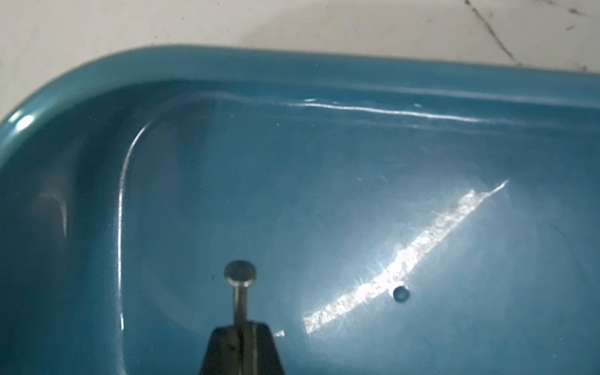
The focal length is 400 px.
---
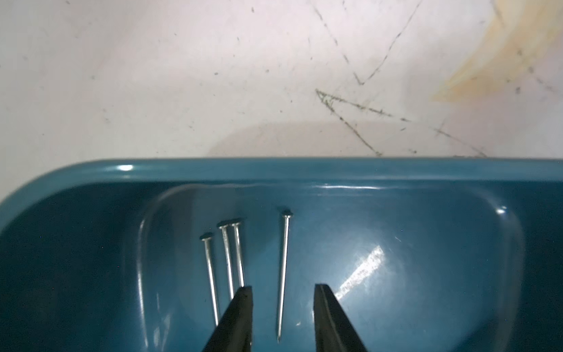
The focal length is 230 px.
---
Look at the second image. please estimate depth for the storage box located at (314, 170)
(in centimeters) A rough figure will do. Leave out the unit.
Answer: 6
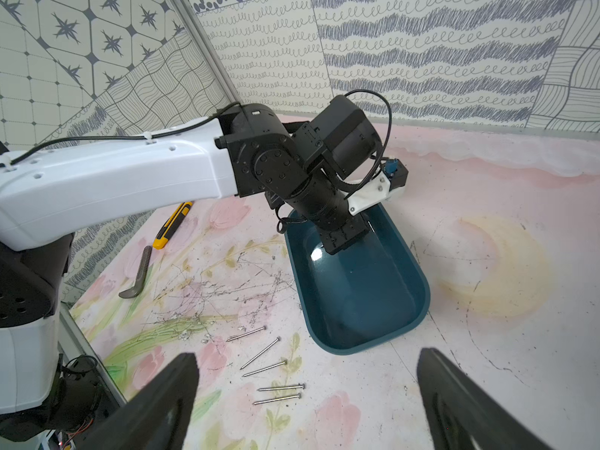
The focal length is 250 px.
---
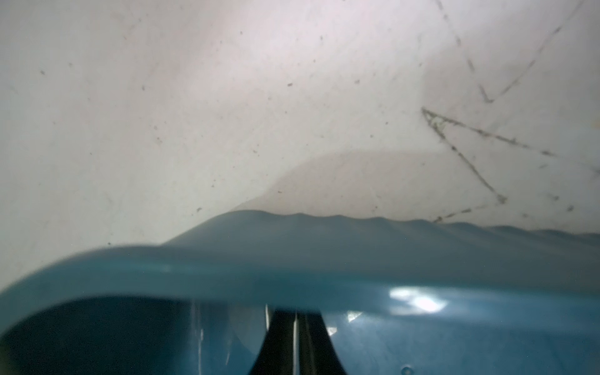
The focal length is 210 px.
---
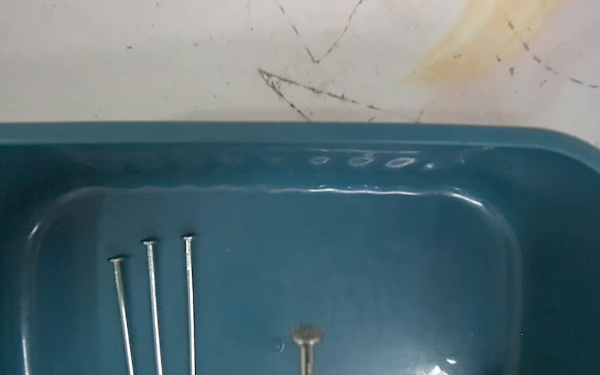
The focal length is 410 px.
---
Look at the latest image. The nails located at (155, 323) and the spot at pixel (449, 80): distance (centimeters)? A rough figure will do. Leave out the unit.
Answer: 16
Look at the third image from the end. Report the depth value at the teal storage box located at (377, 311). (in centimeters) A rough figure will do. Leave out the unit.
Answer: 37
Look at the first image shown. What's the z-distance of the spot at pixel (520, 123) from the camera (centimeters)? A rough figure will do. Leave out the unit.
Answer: 14
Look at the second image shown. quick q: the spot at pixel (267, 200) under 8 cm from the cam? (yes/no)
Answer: No.
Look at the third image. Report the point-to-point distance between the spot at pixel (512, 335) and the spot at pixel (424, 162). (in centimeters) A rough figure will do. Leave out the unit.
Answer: 30
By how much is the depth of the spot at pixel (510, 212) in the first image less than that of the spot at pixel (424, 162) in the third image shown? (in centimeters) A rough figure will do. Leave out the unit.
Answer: 33
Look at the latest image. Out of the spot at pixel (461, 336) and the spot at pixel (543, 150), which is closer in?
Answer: spot at pixel (543, 150)
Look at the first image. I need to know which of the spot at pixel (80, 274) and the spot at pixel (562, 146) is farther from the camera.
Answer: spot at pixel (562, 146)
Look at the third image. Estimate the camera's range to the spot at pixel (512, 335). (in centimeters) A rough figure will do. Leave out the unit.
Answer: 31
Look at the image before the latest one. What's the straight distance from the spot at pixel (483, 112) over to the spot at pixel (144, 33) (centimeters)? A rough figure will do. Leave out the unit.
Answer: 14
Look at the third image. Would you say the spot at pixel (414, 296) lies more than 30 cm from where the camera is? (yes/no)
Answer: Yes.
